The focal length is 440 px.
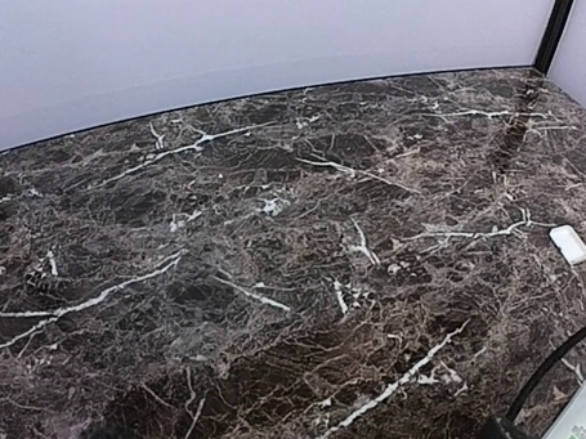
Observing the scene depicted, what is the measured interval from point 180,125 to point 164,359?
365 millimetres

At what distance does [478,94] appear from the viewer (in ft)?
2.446

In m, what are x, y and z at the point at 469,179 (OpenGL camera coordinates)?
(0.243, 0.055, -0.576)

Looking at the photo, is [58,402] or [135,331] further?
[135,331]

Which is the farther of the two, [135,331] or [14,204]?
[14,204]

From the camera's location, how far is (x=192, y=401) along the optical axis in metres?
0.359

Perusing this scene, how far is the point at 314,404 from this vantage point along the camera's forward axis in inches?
14.30

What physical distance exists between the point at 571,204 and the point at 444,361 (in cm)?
34.3

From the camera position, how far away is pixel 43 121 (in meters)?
0.601

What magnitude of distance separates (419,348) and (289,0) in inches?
20.58

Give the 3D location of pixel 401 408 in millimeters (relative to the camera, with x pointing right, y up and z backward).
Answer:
(96, -168, -361)

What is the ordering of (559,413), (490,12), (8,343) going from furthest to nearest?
(490,12), (8,343), (559,413)

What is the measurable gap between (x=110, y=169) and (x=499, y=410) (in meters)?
0.541

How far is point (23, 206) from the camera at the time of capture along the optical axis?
1.656ft

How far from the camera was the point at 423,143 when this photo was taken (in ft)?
2.049

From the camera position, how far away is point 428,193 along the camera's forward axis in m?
0.553

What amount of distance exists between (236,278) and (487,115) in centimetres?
52.3

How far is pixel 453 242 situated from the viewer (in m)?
0.497

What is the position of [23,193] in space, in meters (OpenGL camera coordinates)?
(-0.363, 0.034, -0.521)

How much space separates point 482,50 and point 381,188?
50.4cm

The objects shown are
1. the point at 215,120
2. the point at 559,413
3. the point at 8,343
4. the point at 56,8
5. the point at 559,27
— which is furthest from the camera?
the point at 559,27

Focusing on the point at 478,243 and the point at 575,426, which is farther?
the point at 478,243

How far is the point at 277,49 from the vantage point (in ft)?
2.214
